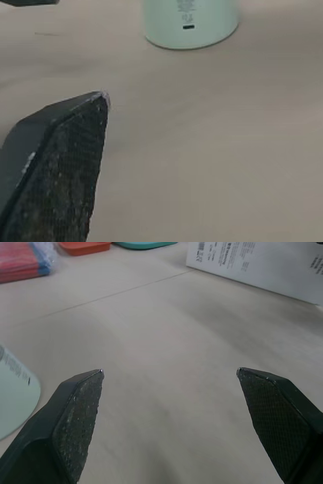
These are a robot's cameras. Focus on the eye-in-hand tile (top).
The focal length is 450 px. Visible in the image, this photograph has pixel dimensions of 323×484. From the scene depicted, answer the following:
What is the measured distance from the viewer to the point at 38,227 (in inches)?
2.79

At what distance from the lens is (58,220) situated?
7.7 centimetres

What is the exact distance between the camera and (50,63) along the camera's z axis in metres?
0.363

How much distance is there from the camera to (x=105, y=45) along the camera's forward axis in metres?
0.372

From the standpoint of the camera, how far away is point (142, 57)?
13.82 inches

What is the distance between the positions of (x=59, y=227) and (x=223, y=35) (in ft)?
0.964

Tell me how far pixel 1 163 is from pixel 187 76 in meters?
0.259

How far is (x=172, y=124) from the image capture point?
0.945 feet

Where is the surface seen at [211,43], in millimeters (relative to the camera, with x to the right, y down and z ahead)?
(39, -60, 349)

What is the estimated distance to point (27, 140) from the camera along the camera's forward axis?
0.075 meters

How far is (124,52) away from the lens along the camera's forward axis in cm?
36.0

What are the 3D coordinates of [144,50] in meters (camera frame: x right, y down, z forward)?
(-0.013, -0.056, 0.360)

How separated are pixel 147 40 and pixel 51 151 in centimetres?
30.3

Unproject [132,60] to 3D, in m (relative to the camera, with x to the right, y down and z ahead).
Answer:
(-0.021, -0.046, 0.350)

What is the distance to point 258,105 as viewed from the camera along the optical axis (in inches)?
11.30
